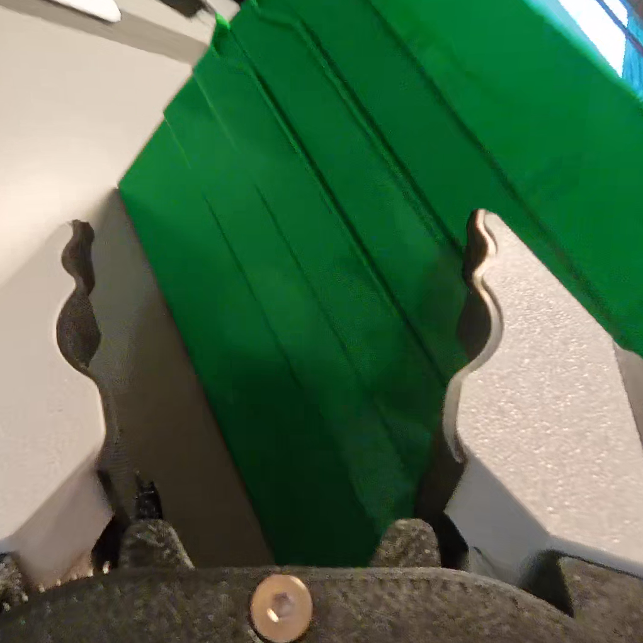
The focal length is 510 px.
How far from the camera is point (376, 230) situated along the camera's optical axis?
0.589 ft

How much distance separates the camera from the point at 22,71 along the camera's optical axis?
0.798 feet

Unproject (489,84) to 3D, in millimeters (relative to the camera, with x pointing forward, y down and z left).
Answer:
(158, -76, -53)

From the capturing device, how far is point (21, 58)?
24.8cm

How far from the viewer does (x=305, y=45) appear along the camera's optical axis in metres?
0.189

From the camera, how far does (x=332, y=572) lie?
0.057 m

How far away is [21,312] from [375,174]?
127 mm

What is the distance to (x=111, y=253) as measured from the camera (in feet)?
0.755

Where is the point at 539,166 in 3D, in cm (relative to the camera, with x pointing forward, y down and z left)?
(15.3, -4.8, -6.4)

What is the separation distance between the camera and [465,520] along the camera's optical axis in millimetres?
75

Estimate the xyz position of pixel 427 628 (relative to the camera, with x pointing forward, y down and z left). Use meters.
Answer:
(0.054, 0.029, -0.010)

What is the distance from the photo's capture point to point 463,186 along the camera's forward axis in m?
0.165

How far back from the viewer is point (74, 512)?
0.220ft
